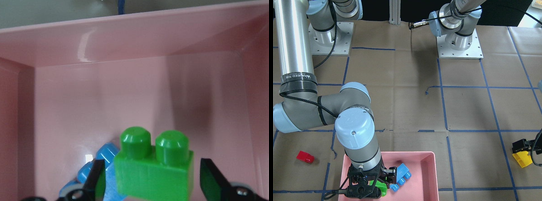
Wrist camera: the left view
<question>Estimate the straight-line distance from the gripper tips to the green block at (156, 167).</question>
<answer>1.8 cm</answer>
